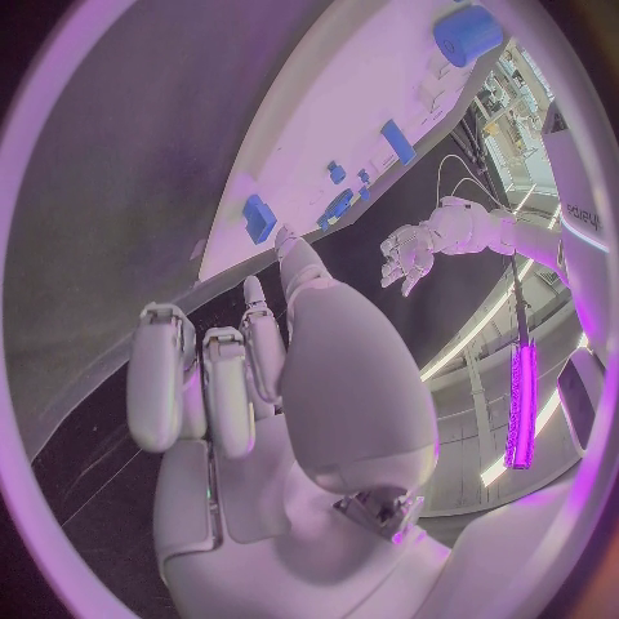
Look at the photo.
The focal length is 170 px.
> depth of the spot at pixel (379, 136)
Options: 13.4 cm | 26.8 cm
13.4 cm
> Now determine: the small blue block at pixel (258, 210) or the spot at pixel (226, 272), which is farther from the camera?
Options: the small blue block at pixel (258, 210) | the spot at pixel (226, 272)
the spot at pixel (226, 272)
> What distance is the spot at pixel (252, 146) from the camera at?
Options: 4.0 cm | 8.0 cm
8.0 cm
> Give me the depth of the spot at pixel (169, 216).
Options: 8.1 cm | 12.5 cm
8.1 cm
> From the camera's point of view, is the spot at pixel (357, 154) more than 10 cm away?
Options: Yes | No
Yes
